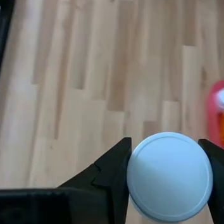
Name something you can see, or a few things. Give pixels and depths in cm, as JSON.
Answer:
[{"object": "white pill bottle", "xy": [168, 177], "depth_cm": 7.7}]

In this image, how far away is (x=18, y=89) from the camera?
0.485 metres

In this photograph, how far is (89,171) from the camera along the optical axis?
7.1 cm

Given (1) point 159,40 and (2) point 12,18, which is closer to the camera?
(1) point 159,40

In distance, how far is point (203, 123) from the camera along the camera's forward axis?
1.427 feet

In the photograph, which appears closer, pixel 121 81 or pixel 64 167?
pixel 64 167

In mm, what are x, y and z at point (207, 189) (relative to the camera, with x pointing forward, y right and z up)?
(75, 37, -31)

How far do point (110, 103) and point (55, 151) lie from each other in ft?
0.493

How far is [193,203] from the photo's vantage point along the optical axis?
7.3 cm

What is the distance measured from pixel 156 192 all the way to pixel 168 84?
16.28 inches

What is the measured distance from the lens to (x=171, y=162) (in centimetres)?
7.9

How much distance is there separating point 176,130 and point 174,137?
0.374 meters

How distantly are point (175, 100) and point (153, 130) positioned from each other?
8.6 cm

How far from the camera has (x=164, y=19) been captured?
501mm

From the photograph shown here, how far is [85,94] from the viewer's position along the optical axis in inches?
18.59

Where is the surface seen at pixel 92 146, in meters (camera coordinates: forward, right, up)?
(0.445, -0.038, -0.073)

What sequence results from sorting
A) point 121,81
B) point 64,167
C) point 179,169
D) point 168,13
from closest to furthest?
point 179,169
point 64,167
point 121,81
point 168,13

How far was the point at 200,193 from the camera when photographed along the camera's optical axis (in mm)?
74
